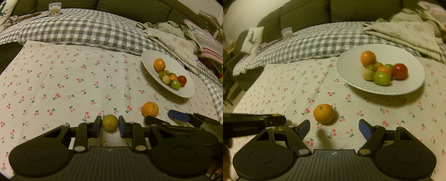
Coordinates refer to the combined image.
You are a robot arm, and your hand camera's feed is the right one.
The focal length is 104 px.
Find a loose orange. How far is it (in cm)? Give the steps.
Pixel: (323, 113)
Edge pixels: (319, 105), (329, 123)
Size in the image = sqrt((329 - 319)**2 + (123 - 105)**2) = 21 px
Physical size ~ 3.6 cm
Distance = focal length * physical size / size in the image = 104 * 3.6 / 21 = 17.8 cm
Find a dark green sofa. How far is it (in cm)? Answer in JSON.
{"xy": [306, 14], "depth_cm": 68.5}
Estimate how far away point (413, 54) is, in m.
0.225
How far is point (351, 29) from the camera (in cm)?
39.6
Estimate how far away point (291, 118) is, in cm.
20.6
